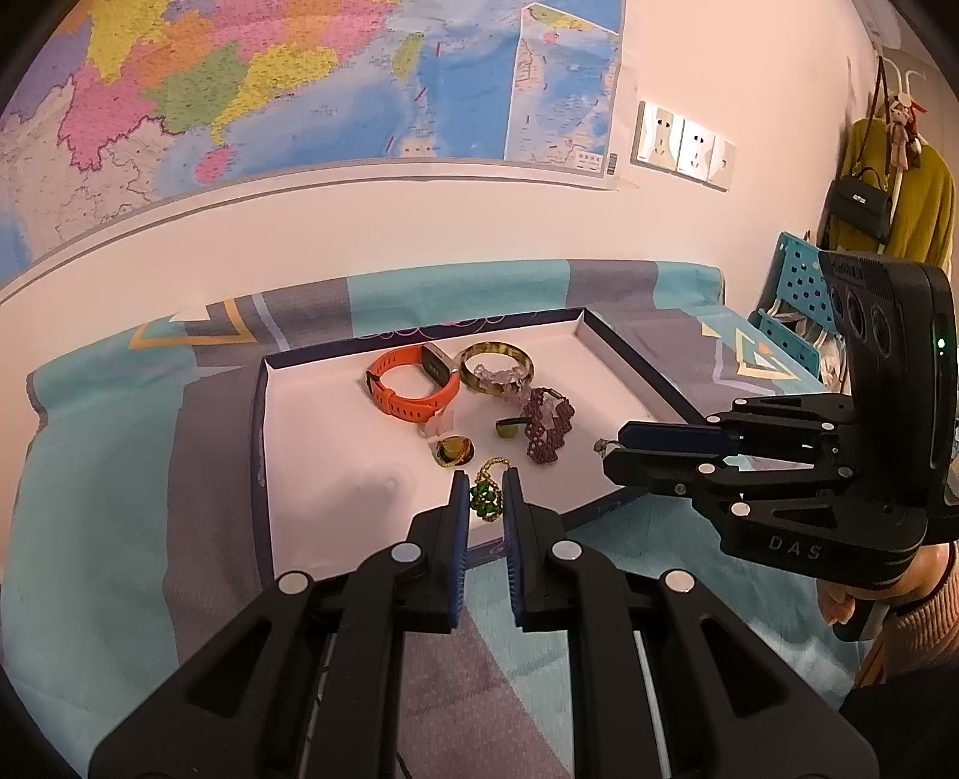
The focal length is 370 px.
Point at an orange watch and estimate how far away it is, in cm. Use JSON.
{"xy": [414, 409], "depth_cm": 24.4}
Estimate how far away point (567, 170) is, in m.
0.354
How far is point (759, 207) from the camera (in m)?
0.521
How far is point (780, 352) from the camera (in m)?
0.413
